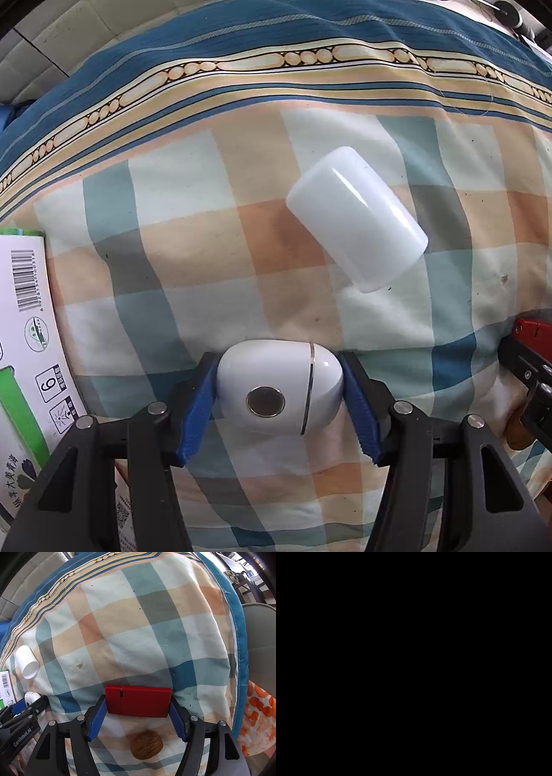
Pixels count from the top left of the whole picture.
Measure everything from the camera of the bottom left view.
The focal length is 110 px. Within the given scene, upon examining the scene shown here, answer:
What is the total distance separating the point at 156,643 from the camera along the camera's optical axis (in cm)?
8.9

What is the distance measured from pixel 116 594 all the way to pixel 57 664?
0.331 ft

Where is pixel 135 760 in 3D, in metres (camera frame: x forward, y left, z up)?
(0.120, 0.002, -0.142)

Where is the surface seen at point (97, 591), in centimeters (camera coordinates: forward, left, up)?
(7.6, 3.8, 7.5)

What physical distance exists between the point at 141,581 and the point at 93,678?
0.345 ft

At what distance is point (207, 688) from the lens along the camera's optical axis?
0.306 ft

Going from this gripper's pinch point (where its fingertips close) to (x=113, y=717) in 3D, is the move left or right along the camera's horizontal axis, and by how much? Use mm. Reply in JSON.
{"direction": "left", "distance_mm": 28}

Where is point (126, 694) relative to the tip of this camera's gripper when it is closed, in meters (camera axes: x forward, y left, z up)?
(-0.030, 0.010, 0.013)

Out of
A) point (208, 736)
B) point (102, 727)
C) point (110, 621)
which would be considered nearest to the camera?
point (208, 736)

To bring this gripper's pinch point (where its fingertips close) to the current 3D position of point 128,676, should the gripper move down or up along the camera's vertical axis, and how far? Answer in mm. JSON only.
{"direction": "up", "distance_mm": 29}

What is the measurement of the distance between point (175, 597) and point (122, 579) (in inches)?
1.98

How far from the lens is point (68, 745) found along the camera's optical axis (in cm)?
12.2

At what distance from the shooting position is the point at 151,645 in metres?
0.090

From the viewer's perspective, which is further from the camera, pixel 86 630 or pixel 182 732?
pixel 86 630

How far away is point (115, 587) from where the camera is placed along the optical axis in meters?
0.074

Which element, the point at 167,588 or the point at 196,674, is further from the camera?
the point at 196,674

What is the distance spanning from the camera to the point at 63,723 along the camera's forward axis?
6.5 centimetres

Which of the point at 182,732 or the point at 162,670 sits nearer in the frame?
the point at 182,732

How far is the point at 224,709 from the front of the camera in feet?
0.302

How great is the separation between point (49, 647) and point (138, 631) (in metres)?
0.111

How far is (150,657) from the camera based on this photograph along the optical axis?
0.305ft

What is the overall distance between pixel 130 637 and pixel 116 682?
4.5 cm

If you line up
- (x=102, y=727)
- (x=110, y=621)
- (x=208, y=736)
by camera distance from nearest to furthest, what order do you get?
(x=208, y=736) → (x=110, y=621) → (x=102, y=727)

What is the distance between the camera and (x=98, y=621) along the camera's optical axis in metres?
0.087

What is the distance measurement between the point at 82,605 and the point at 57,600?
0.046m

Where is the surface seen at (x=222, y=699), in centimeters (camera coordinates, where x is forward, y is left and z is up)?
(9.0, -10.1, -3.5)

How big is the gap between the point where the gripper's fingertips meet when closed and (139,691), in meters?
0.036
